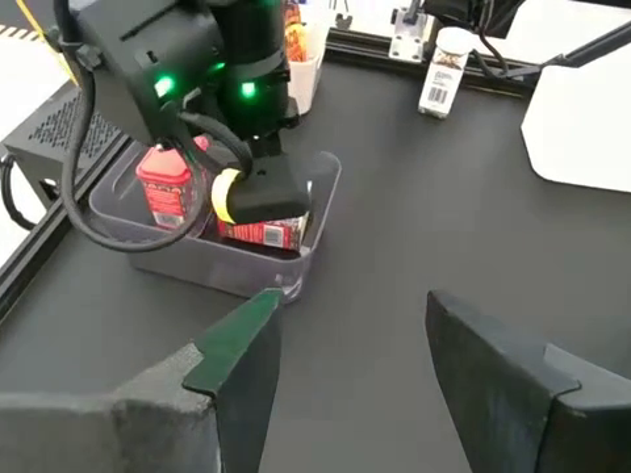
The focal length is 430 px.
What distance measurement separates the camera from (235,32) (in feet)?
0.82

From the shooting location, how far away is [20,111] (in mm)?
1893

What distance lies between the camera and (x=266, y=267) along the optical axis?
0.36m

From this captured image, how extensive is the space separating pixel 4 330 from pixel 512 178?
0.56m

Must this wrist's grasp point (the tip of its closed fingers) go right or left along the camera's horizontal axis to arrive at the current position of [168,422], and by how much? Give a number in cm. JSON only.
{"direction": "left", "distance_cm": 2.6}

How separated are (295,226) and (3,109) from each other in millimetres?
2103

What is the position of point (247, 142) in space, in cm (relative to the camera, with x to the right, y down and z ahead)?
(-5.0, -6.9, 31.4)

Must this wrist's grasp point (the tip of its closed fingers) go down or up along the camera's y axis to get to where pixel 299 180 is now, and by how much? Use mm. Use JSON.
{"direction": "up", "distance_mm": 59}

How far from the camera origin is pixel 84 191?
443 millimetres

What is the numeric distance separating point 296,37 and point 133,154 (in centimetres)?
27.8

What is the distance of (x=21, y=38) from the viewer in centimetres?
228.7

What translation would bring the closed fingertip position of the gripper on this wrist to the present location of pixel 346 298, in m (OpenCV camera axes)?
(0.019, 0.039, 0.294)

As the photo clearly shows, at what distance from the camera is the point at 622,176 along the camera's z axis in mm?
515

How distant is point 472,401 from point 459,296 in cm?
35.1

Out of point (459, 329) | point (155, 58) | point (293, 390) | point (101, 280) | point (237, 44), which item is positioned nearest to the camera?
point (459, 329)

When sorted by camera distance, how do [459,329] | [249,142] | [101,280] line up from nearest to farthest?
1. [459,329]
2. [249,142]
3. [101,280]

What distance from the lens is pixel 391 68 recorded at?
2.200ft

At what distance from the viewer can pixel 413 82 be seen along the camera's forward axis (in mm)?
657

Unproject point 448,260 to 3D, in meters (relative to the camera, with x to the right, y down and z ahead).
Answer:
(0.138, 0.025, 0.440)

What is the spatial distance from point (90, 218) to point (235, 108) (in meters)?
0.24

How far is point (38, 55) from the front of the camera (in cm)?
219.7

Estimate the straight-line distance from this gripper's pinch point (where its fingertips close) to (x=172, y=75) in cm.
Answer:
17.0

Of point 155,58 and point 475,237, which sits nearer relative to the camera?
point 155,58

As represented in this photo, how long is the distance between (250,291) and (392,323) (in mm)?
133

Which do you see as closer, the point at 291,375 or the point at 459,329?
the point at 459,329

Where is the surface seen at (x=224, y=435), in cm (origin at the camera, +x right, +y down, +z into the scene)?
(-1.4, 3.0, 6.4)

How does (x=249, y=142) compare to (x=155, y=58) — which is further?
(x=249, y=142)
